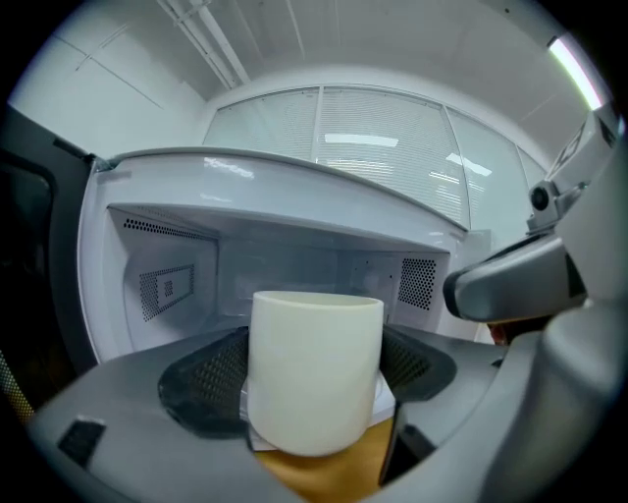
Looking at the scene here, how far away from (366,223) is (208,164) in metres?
0.096

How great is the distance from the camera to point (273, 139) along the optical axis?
3.106 ft

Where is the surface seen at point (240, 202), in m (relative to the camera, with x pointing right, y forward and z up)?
(-0.036, 0.068, 0.025)

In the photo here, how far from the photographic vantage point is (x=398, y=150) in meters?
0.801

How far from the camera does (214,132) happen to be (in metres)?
1.058

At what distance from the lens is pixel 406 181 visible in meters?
0.795

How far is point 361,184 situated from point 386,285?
17.0 centimetres

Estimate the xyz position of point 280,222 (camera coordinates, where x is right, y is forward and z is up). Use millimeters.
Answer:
(-18, 78, 16)

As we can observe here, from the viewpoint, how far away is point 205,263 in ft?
0.864

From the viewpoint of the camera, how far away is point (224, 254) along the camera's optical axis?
302 mm

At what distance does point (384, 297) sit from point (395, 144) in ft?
3.604

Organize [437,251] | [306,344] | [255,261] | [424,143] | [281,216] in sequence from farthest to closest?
1. [424,143]
2. [255,261]
3. [437,251]
4. [281,216]
5. [306,344]

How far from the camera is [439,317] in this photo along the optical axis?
4.89 inches

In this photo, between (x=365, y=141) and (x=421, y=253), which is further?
(x=365, y=141)

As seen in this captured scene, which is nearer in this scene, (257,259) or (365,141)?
(257,259)

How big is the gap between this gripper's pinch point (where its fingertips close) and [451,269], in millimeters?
144

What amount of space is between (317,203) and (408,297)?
0.168m

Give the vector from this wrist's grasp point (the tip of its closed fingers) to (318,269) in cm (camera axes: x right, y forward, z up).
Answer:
(0.3, 24.6, 1.1)

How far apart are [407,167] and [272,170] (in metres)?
1.088

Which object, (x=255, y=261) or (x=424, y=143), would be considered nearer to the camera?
(x=255, y=261)

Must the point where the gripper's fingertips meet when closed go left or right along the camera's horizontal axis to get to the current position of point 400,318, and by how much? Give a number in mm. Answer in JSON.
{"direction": "right", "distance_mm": 107}

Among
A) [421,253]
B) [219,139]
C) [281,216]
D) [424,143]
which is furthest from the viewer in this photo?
[219,139]

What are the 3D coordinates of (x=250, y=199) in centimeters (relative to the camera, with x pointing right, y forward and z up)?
(-3.2, 6.9, 2.6)

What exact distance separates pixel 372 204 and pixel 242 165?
0.079 meters

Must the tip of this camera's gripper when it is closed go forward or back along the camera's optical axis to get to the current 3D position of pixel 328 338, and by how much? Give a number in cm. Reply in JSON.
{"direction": "back", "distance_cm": 5.9}

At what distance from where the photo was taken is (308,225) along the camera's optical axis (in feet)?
0.265

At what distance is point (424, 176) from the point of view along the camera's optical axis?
0.775 metres
